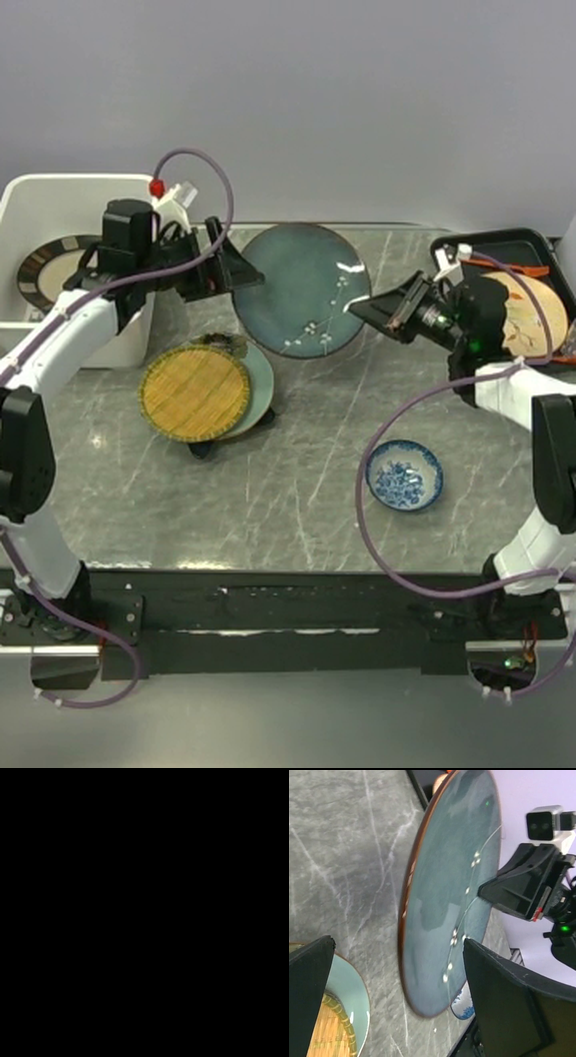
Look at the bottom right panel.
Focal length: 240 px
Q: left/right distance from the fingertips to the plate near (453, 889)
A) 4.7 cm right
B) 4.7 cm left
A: A
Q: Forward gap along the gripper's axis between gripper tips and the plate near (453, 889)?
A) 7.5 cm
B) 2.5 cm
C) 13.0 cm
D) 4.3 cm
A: A
